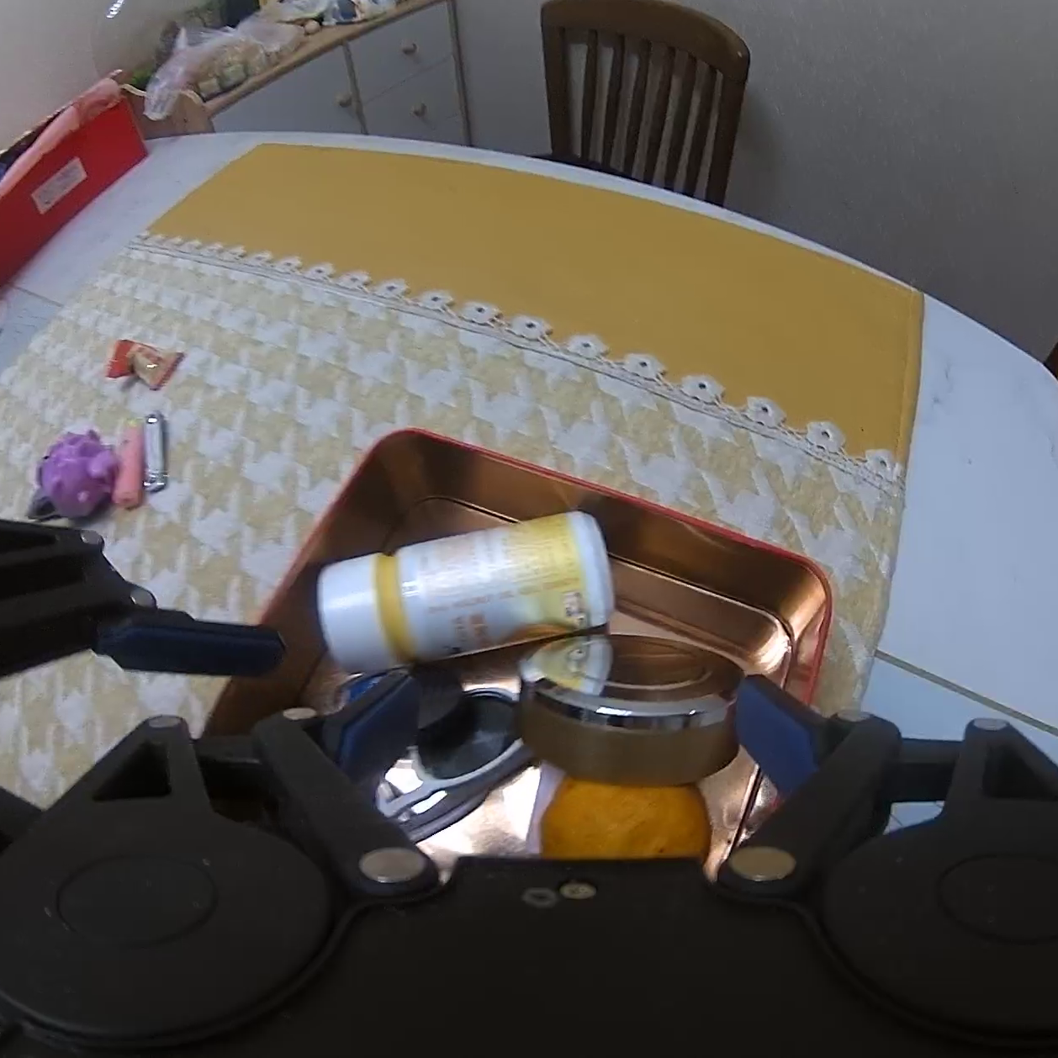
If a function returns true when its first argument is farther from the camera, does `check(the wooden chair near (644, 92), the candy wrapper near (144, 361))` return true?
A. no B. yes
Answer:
B. yes
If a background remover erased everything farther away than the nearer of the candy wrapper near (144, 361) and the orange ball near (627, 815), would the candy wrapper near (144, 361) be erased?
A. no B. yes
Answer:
B. yes
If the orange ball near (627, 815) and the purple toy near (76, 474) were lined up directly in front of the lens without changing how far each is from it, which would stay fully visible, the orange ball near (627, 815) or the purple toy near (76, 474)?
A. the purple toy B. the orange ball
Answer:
B. the orange ball
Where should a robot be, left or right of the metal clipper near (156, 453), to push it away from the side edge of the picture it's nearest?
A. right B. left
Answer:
B. left
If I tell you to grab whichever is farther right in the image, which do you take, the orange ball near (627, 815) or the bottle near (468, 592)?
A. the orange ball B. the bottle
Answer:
A. the orange ball
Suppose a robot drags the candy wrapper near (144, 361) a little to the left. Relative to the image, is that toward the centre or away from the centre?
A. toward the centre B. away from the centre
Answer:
B. away from the centre
